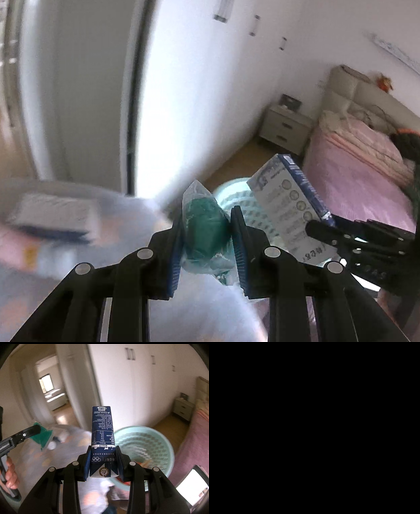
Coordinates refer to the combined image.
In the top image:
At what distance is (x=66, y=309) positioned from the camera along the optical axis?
1.89 inches

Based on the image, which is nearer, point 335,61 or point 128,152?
point 128,152

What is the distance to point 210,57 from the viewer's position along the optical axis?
0.709 meters

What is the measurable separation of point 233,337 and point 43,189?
348 millimetres

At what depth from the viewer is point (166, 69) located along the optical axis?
0.535 meters

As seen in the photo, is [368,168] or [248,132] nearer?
[368,168]

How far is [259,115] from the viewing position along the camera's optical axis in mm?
1974

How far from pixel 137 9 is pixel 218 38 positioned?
0.401m

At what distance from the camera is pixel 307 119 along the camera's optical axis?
203.1cm

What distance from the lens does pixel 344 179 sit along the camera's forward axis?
0.954 metres

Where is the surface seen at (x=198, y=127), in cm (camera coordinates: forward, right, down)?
(94.8, -5.6, -20.0)

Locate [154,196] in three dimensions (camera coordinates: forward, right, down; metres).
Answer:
(0.873, -0.240, 0.112)

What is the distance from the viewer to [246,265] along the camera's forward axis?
0.074 m

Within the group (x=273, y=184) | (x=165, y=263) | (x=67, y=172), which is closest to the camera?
(x=165, y=263)

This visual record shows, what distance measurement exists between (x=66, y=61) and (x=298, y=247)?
0.945 meters

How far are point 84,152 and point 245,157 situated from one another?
4.629ft

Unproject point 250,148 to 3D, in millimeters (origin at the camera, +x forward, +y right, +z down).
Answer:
(2036, 402, -228)

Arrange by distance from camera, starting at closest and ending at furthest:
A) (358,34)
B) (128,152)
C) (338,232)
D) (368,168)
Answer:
(338,232)
(128,152)
(368,168)
(358,34)

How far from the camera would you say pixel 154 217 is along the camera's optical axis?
0.979ft

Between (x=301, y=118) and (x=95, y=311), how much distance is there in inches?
89.06

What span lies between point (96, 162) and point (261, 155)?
5.151ft

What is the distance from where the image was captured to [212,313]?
20.7 cm
